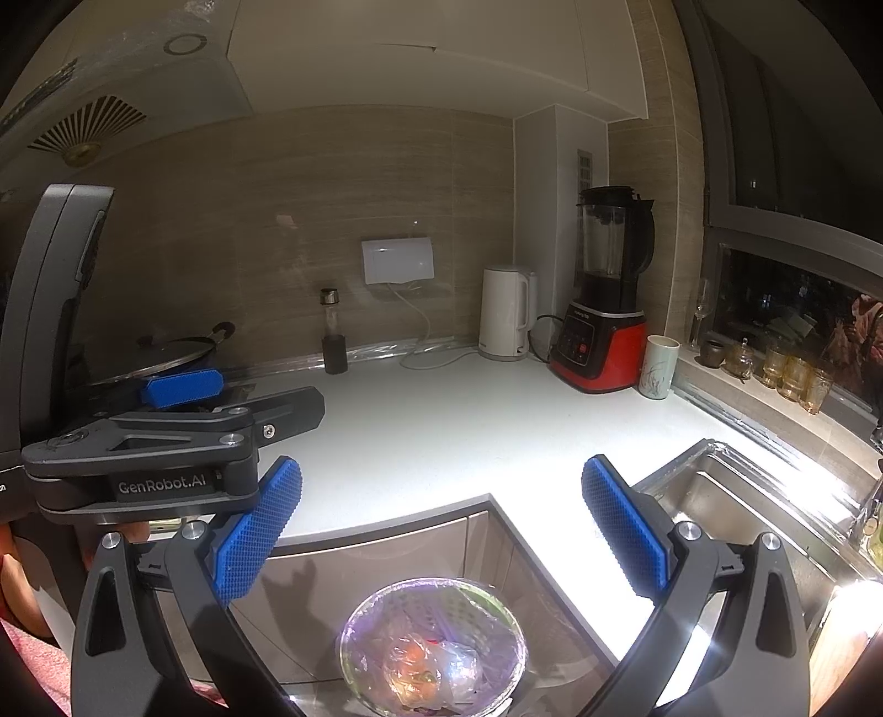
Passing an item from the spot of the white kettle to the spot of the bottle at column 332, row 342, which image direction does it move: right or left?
left

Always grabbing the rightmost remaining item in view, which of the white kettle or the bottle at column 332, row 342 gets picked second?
the bottle

